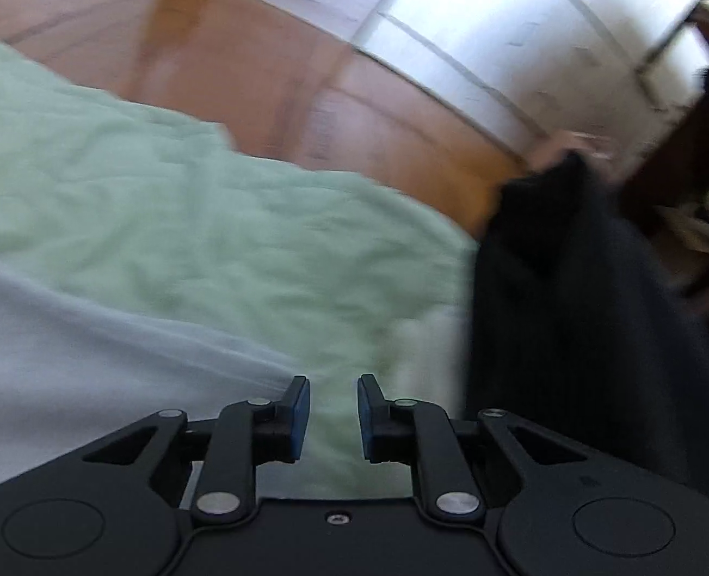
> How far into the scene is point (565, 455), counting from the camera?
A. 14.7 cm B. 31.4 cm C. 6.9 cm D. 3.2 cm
C. 6.9 cm
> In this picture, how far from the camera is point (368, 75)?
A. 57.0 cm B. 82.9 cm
B. 82.9 cm
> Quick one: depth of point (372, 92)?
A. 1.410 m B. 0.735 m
B. 0.735 m
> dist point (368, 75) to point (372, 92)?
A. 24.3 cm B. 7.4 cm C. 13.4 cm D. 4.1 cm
C. 13.4 cm
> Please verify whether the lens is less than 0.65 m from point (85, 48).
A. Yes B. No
A. Yes
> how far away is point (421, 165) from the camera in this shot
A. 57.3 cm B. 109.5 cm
A. 57.3 cm
